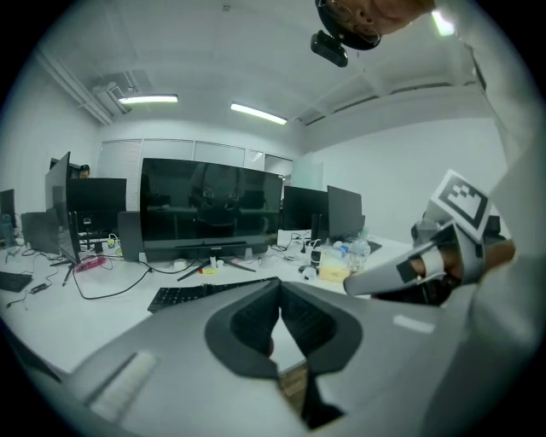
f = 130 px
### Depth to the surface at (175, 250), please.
17.5 inches

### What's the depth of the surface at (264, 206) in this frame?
24.1 inches

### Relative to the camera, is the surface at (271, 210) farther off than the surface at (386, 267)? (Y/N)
Y

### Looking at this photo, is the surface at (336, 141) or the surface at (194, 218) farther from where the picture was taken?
the surface at (336, 141)

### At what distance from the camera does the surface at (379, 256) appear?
29.4 inches

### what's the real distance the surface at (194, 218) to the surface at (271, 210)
13.8 inches

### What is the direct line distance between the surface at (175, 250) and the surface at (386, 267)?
25.0 inches

